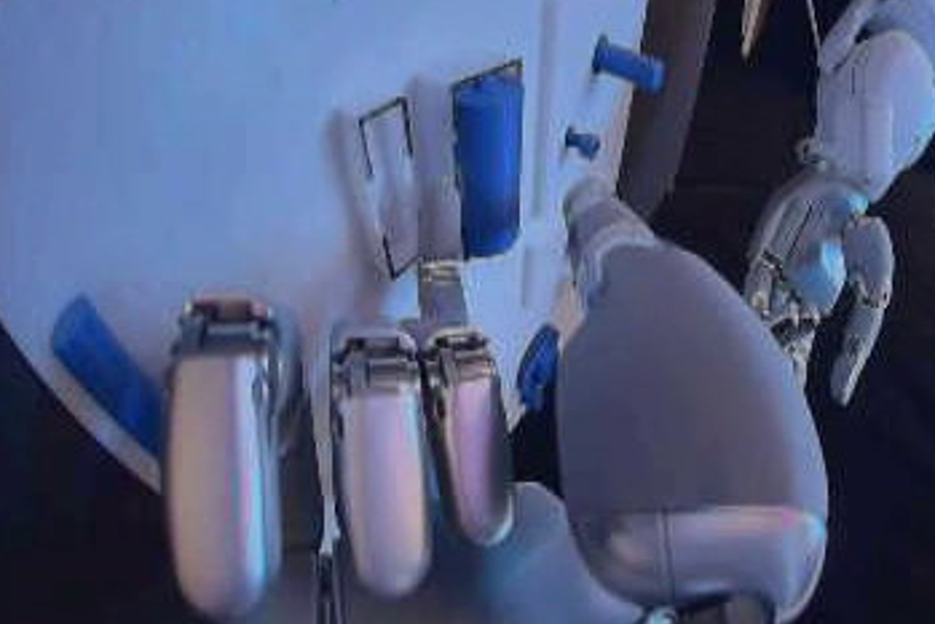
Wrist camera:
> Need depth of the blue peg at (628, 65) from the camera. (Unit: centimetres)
20.1 cm
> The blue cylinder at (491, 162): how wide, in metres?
0.027 m
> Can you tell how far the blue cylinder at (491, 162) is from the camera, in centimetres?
13.6 cm
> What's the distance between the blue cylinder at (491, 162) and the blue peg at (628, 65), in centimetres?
12.3 cm
